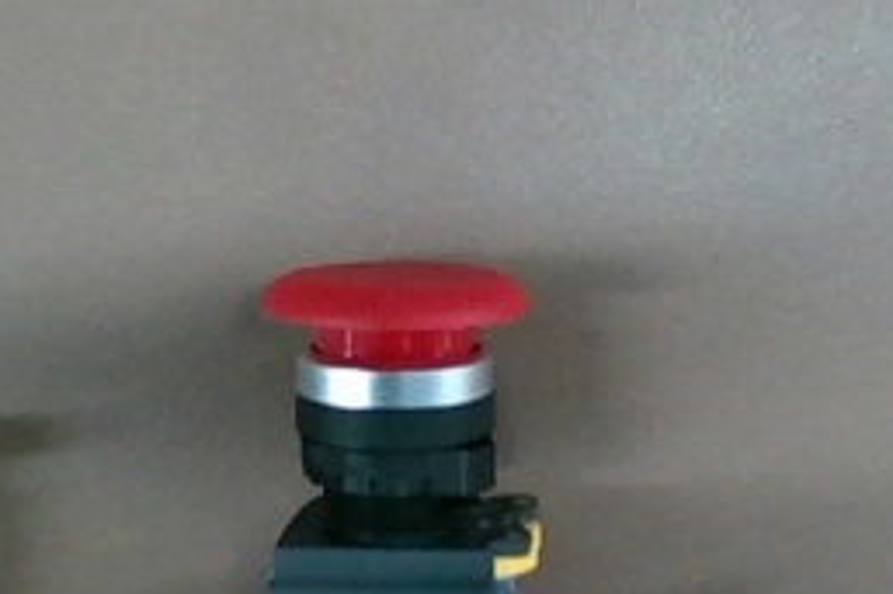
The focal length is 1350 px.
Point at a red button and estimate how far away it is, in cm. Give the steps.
Pixel: (380, 314)
Edge pixels: (272, 316), (519, 316)
Apparent span = 519 − 272 = 247 px
Physical span ≈ 3.6 cm
Distance = focal length × physical span ÷ apparent span = 1350 × 3.6 ÷ 247 = 19.7 cm
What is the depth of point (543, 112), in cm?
22.1
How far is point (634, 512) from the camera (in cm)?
22.2
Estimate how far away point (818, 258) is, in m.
0.221
